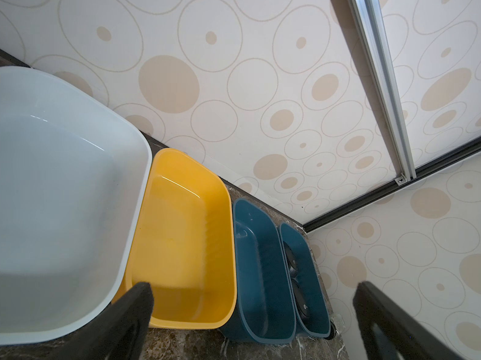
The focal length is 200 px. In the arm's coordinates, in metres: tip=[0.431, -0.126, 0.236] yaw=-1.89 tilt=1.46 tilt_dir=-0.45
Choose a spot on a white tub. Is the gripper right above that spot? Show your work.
White tub: pixel (56, 159)
Going straight down, the gripper lands: below the picture
Error right in the picture ≈ -0.128 m
Error up in the picture ≈ 0.176 m
Picture right, in the arm's axes = (cos(yaw), sin(yaw)) = (cos(-1.89), sin(-1.89)) = (-0.314, -0.949)
Picture up, in the arm's axes = (-sin(yaw), cos(yaw)) = (0.949, -0.314)
Move = error right × picture right + error up × picture up = -0.128 × (-0.314, -0.949) + 0.176 × (0.949, -0.314) = (0.207, 0.066) m
Target = tip + move = (0.431, -0.126) + (0.207, 0.066) = (0.638, -0.060) m
Distance to move = √(0.207² + 0.066²) = 0.217 m
Lined up (within 0.02 m)? 0.217 ≥ 0.02, so no
